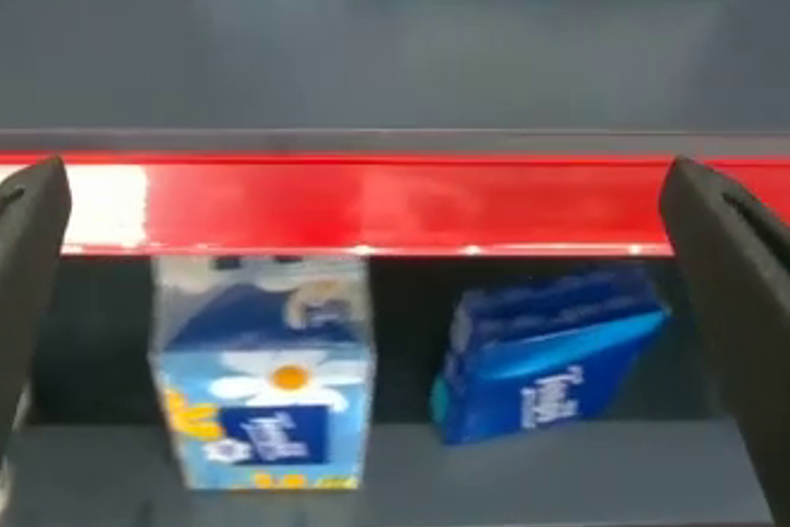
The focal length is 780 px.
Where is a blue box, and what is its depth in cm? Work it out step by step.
Position in the image: (550, 335)
Edge pixels: (443, 372), (656, 331)
Size in the image = √((656 - 443)² + (372 - 331)²) = 217 px
Real size ≈ 15.3 cm
Distance = focal length · real size / size in the image = 780 · 15.3 / 217 = 55.0 cm
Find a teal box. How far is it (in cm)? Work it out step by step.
Position in the image: (263, 318)
Edge pixels: (153, 373), (371, 373)
Size in the image = 371 - 153 = 218 px
Real size ≈ 13.5 cm
Distance = focal length · real size / size in the image = 780 · 13.5 / 218 = 48.3 cm
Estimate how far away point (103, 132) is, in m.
0.286
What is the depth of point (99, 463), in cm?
62.8
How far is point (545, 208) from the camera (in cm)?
28.6
